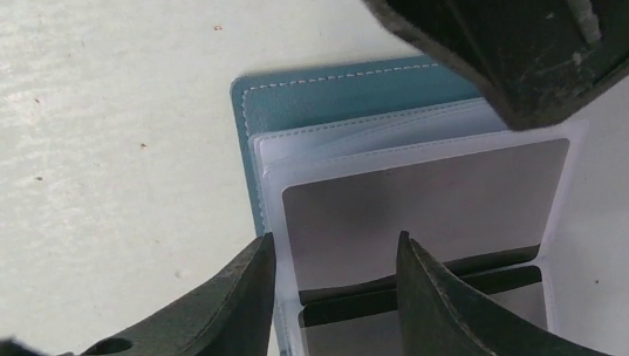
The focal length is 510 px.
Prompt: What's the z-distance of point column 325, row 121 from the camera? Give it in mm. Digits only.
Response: 161

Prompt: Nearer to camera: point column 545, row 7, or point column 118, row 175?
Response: point column 545, row 7

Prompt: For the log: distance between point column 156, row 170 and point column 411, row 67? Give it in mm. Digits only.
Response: 87

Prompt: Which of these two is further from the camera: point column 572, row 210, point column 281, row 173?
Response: point column 572, row 210

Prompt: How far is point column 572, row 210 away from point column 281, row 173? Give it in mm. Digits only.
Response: 112

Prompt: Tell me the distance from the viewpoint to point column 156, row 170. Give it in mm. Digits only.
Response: 162

